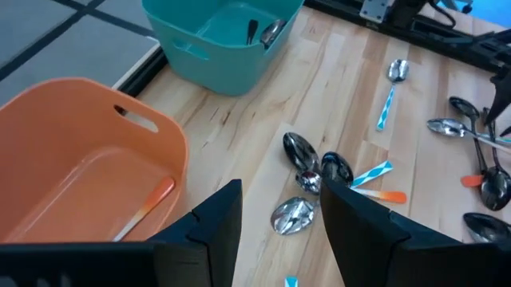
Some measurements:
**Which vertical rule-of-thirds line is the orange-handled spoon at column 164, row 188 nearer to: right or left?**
left

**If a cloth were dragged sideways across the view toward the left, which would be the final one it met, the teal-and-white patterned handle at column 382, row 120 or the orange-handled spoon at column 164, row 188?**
the orange-handled spoon

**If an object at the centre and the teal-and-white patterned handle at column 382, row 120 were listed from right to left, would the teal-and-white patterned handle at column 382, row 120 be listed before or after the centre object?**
before

